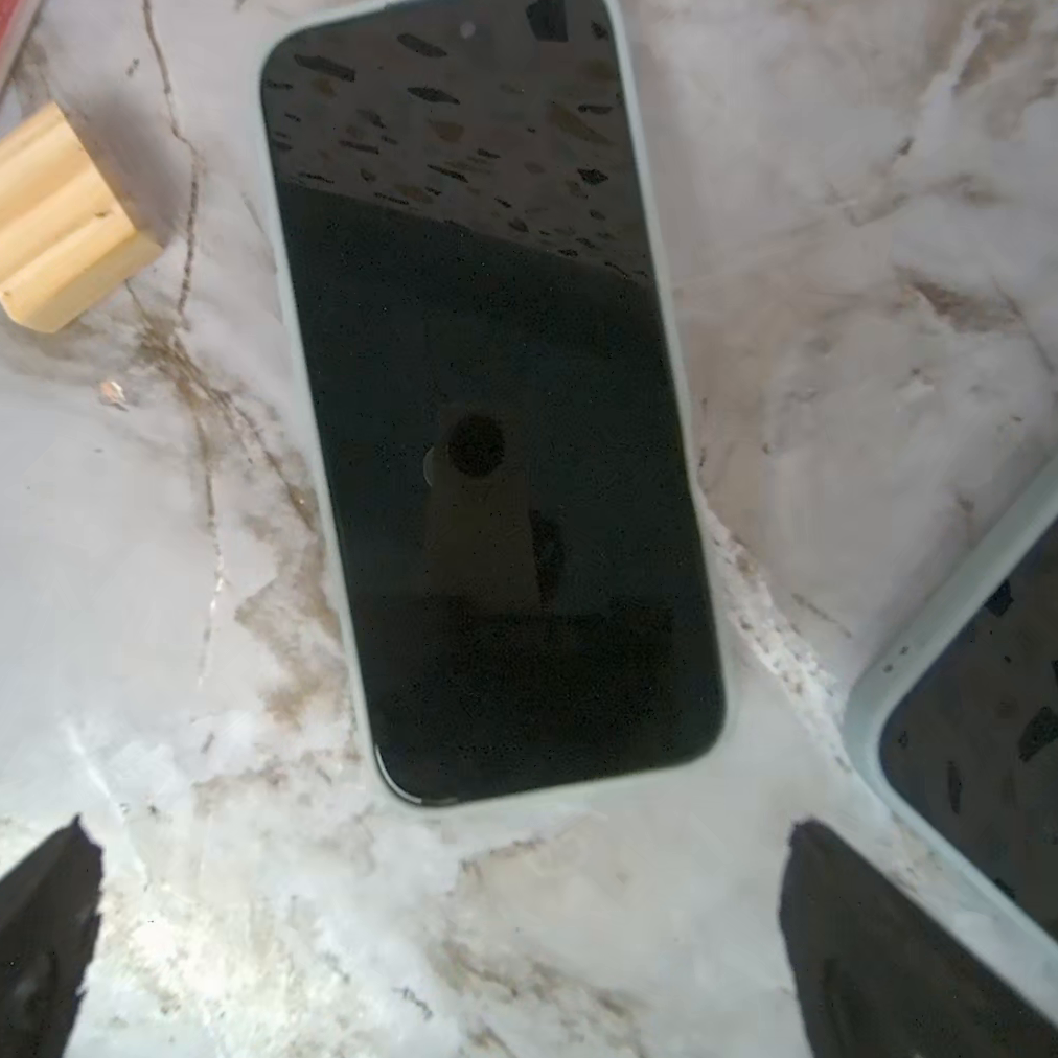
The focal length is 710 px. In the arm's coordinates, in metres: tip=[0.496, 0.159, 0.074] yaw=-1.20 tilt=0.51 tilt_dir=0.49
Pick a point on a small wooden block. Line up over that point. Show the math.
Small wooden block: pixel (55, 243)
Going straight down, the gripper lands at: (449, 744)
Error right in the image ≈ -0.076 m
Error up in the image ≈ 0.092 m
Image right, in the arm's axes = (cos(yaw), sin(yaw)) = (cos(-1.20), sin(-1.20)) = (0.362, -0.932)
Image up, in the arm's axes = (-sin(yaw), cos(yaw)) = (0.932, 0.362)
Move = error right × image right + error up × image up = -0.076 × (0.362, -0.932) + 0.092 × (0.932, 0.362) = (0.058, 0.104) m
New position = tip + move = (0.496, 0.159) + (0.058, 0.104) = (0.554, 0.263) m
Distance to move = √(0.058² + 0.104²) = 0.119 m
Lined up before the move (within 0.02 m)? 0.119 ≥ 0.02, so no
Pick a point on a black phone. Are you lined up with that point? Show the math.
Black phone: pixel (474, 295)
Going straight down, the gripper lands at: (449, 744)
Error right in the image ≈ 0.005 m
Error up in the image ≈ 0.082 m
Image right, in the arm's axes = (cos(yaw), sin(yaw)) = (cos(-1.20), sin(-1.20)) = (0.362, -0.932)
Image up, in the arm's axes = (-sin(yaw), cos(yaw)) = (0.932, 0.362)
Move = error right × image right + error up × image up = 0.005 × (0.362, -0.932) + 0.082 × (0.932, 0.362) = (0.078, 0.025) m
New position = tip + move = (0.496, 0.159) + (0.078, 0.025) = (0.574, 0.184) m
Distance to move = √(0.078² + 0.025²) = 0.082 m
Lined up (within 0.02 m)? 0.082 ≥ 0.02, so no
